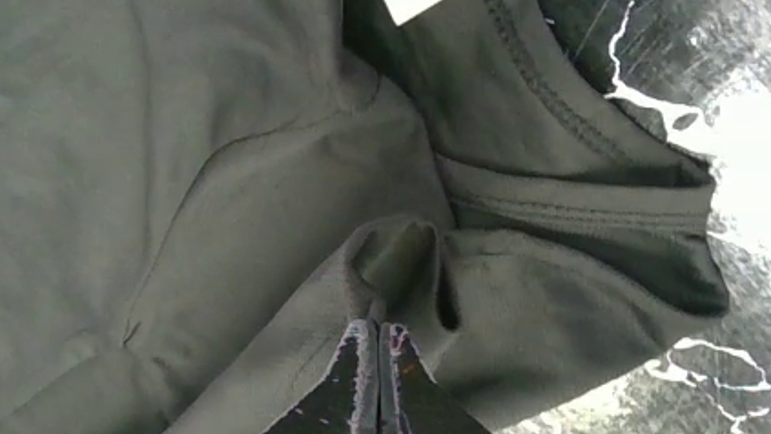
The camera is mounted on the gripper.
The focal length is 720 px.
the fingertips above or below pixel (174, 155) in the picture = below
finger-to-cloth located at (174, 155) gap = 5.2 in
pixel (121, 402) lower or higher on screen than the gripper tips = lower
